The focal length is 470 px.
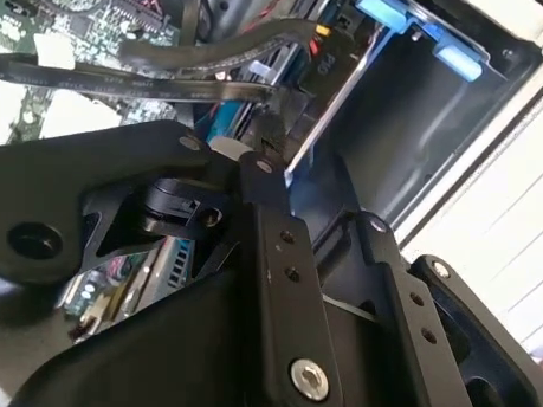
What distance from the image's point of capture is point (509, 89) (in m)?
0.154

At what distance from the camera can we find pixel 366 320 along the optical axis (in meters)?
0.091

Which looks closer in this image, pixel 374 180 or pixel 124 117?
pixel 374 180

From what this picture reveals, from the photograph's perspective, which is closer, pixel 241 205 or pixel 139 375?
pixel 139 375

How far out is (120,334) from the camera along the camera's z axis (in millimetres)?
67

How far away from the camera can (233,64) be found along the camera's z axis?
0.132 m

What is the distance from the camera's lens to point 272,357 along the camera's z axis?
6.6 cm

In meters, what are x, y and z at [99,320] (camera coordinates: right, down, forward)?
(-0.137, 0.093, 0.382)

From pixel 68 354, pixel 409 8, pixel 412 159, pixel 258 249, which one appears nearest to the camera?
pixel 68 354

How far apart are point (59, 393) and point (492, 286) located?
0.421 meters

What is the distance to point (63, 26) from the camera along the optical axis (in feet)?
0.939

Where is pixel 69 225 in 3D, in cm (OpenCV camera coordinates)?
(-3.1, 0.3, 7.3)

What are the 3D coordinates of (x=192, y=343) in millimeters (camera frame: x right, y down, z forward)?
(-12, 21, 71)

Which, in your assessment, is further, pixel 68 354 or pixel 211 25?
pixel 211 25

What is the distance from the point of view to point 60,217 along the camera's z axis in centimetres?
7.3

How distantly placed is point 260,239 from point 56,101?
26.9cm

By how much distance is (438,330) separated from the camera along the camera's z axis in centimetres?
8.7

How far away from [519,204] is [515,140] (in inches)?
2.27

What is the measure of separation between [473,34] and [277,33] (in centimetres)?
6.6

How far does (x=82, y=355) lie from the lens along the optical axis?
6.2cm

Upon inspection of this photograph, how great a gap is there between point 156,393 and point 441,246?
365mm

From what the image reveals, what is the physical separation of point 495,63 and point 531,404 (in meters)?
0.115

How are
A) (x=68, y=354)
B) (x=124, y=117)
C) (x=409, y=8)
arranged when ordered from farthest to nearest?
(x=124, y=117) → (x=409, y=8) → (x=68, y=354)
